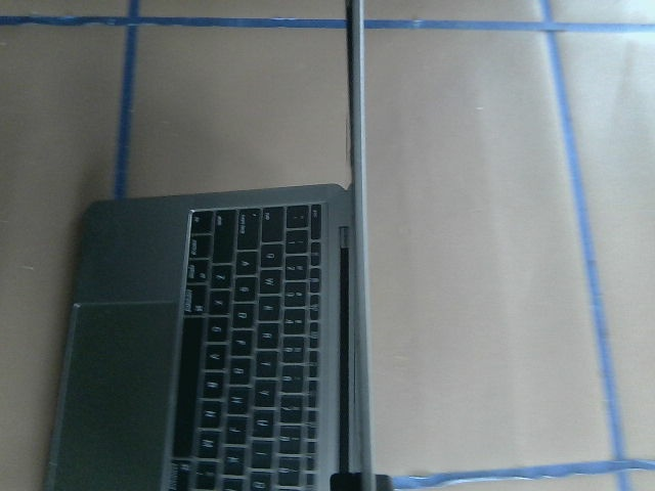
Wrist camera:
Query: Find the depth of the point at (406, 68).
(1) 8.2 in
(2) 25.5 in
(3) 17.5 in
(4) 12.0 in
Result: 3
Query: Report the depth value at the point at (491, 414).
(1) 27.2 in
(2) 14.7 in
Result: 2
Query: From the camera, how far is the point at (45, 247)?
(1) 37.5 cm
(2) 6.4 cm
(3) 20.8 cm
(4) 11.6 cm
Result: 1
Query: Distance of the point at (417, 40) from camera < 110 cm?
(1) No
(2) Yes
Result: 2
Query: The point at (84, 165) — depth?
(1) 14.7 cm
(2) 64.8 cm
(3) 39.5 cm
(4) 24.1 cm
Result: 3
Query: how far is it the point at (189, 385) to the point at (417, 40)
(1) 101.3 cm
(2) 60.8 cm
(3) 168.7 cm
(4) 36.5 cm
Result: 4
